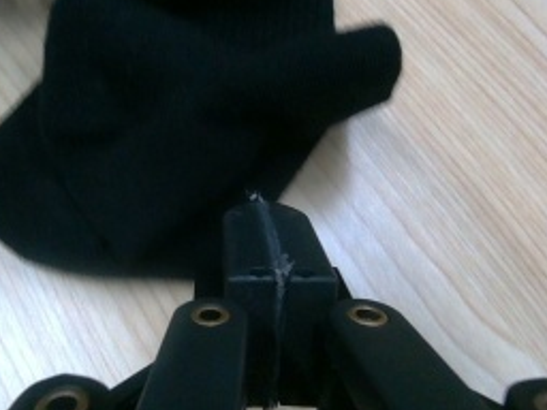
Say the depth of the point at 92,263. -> The camera is 11.5 cm from the point at 92,263.
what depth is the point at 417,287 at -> The depth is 12.9 cm.
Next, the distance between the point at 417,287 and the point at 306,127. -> roughly 5.3 cm
